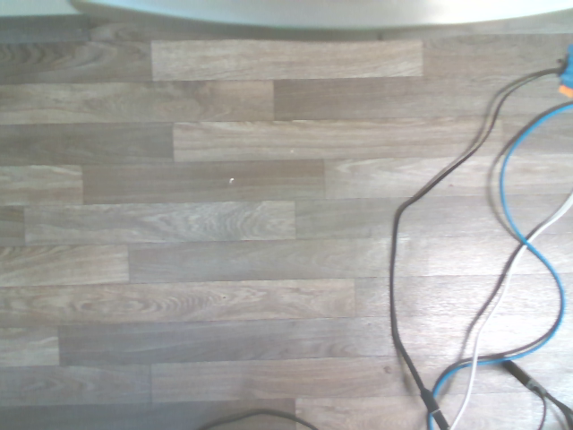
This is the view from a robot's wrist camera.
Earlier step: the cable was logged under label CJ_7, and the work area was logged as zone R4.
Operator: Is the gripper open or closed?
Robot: Can't tell; no fingers are visible
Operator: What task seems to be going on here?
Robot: Unclear; no task is visible
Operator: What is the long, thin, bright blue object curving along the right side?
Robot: Cable
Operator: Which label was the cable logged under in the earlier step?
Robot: CJ_7
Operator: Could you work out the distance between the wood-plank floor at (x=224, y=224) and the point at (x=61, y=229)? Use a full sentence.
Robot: The vector from the wood-plank floor at (x=224, y=224) to the point at (x=61, y=229) has a length of 10.5 inches.
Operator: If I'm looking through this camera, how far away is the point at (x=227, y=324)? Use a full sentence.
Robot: In camera coordinates, the point at (x=227, y=324) has a depth of 35.7 inches.
